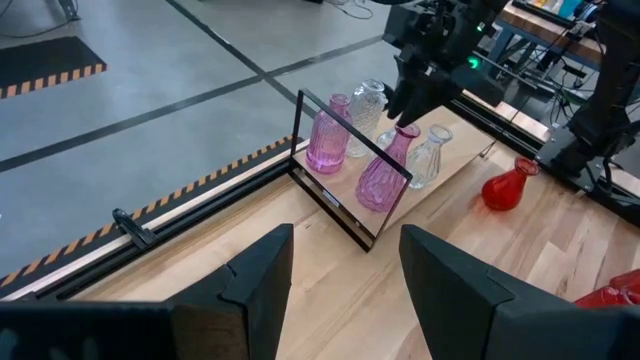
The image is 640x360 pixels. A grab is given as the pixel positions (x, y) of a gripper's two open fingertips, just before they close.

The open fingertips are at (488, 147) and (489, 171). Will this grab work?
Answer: No

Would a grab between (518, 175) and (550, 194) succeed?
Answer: No

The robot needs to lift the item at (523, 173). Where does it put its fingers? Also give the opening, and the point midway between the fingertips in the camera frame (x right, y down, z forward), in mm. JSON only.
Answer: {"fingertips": [[501, 167], [533, 184]], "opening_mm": 60, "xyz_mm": [355, -12, 584]}

